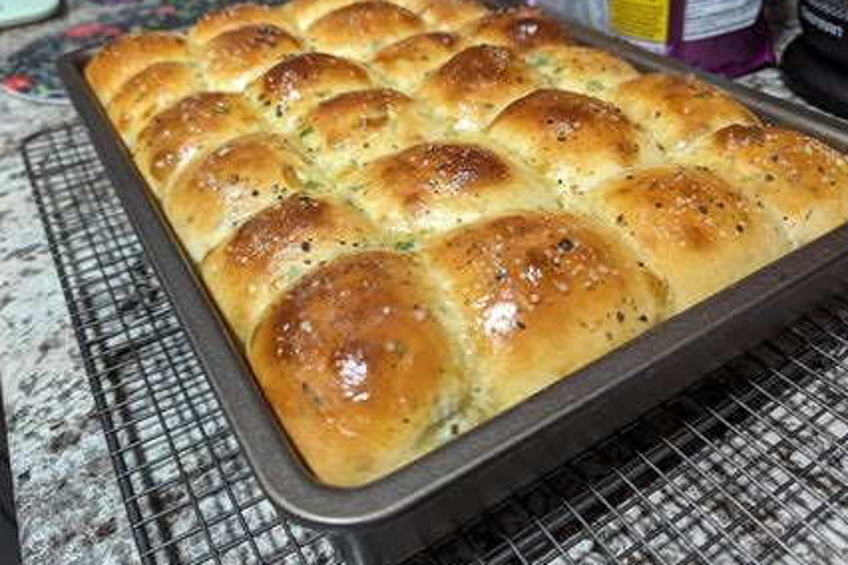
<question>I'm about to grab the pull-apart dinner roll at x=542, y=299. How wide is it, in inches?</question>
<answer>around 2.4 inches</answer>
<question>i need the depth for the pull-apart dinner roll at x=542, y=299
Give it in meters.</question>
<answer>around 0.319 meters</answer>
